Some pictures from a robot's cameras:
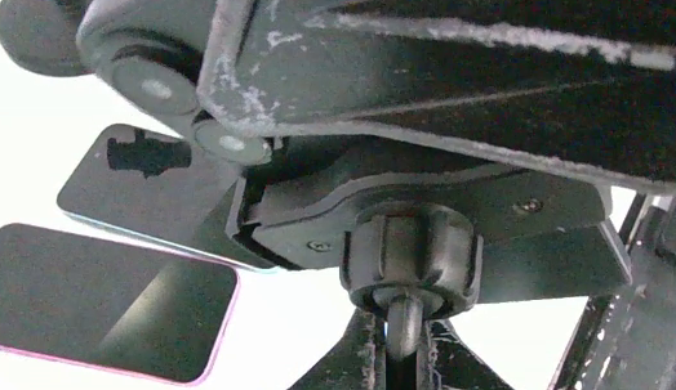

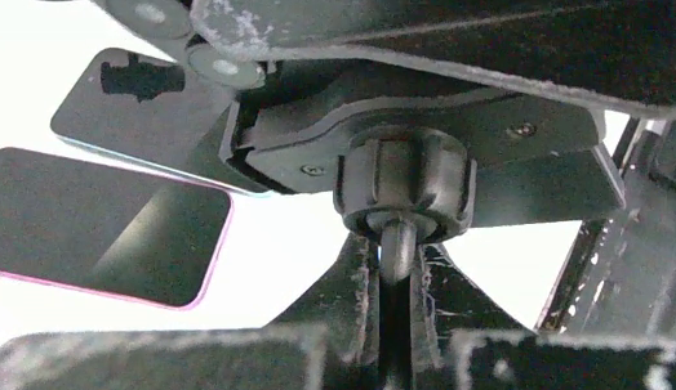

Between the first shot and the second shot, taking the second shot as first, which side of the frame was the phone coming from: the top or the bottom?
the top
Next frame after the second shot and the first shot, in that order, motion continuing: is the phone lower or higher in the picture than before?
lower
